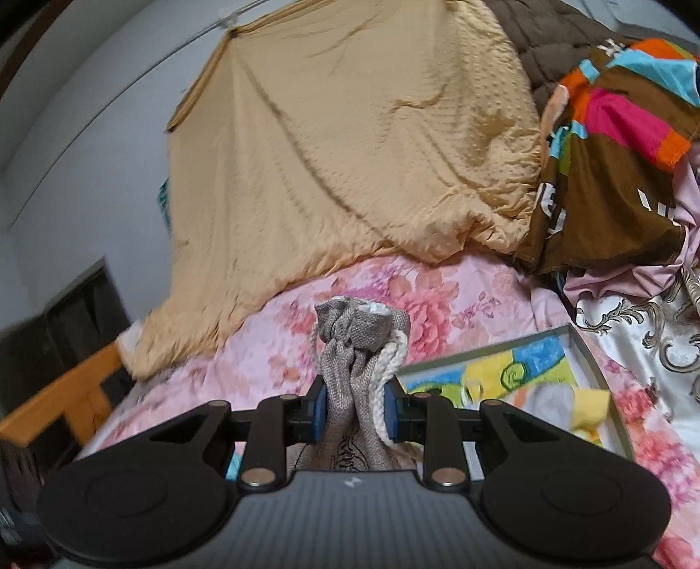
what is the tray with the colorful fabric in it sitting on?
it's on a pink floral cloth.
How far from the camera would you say the grey drawstring pouch @ (x=355, y=333) is? Spell it out.
Five inches.
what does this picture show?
a robot gripper with a grey drawstring pouch between its fingers, in front of a floral cloth and several draped fabrics.
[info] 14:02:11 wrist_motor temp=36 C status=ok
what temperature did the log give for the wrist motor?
it was 36 c.
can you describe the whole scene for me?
a black gripper is in the foreground with a grey cloth pouch between its blue-tipped fingers. behind it is a pink floral cloth with a grey-rimmed tray holding some colorful fabric. further back there's a big draped yellowish cloth, a brown patterned cloth with bright patches, and part of a wooden frame on the left.
How distant is the spot at pixel (x=326, y=242) from the grey drawstring pouch @ (x=355, y=333)? Spell it out.
Twenty-three inches.
Work out how far the spot at pixel (x=353, y=487) is from the camera's viewpoint. Spell it out.
Two inches.
